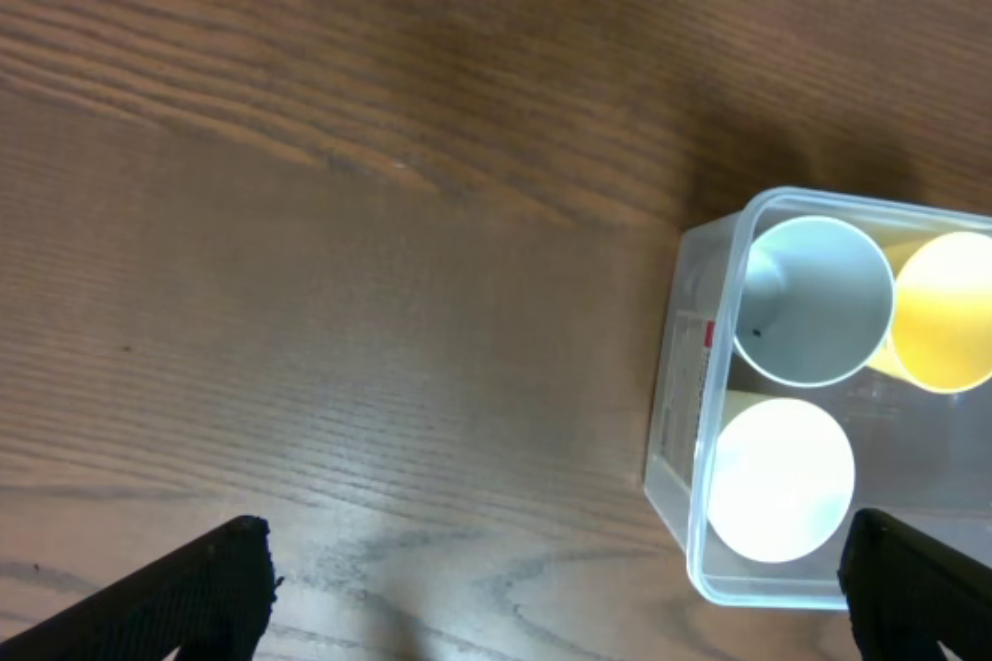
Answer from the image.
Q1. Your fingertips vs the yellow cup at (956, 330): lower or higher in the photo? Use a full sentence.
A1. In the photo, the fingertips appear lower than the yellow cup at (956, 330).

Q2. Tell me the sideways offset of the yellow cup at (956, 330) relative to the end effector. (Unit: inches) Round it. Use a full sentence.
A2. The TCP must translate sideways to align with the yellow cup at (956, 330), by 8 inches to the right.

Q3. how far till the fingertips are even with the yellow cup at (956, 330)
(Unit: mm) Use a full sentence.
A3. The forward offset of the yellow cup at (956, 330) from the gripper's fingertips along the gripper's axis is 205 millimeters.

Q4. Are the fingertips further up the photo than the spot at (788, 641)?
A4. Yes.

